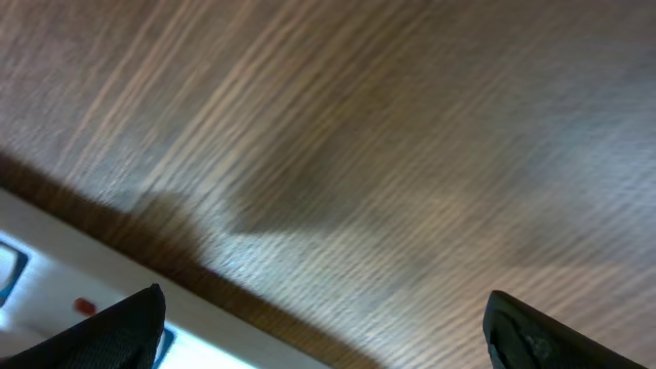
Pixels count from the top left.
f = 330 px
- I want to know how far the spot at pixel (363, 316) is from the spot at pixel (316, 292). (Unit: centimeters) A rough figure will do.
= 2
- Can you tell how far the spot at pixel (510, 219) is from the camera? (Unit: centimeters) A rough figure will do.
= 11
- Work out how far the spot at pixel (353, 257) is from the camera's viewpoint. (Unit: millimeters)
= 116
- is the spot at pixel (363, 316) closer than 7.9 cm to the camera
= no
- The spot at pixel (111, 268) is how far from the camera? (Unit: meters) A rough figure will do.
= 0.11
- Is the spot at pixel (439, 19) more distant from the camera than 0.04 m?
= yes
